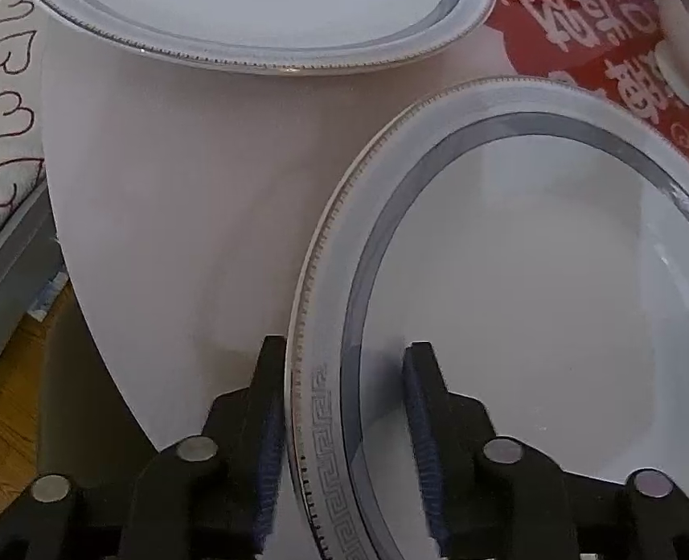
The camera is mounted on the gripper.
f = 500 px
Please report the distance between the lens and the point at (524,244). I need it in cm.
15.3 cm
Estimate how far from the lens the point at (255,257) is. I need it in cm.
14.2 cm
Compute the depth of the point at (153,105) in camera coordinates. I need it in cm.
14.8 cm
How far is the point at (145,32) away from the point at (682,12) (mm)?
251 mm
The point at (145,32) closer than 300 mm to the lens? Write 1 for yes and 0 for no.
1
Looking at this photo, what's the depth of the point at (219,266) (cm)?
13.8 cm
